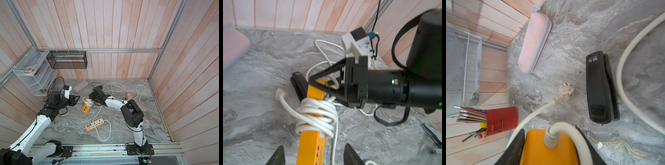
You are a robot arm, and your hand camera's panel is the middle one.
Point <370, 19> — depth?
0.781 meters
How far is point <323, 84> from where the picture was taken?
0.193 meters
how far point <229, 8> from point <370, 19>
0.742 meters
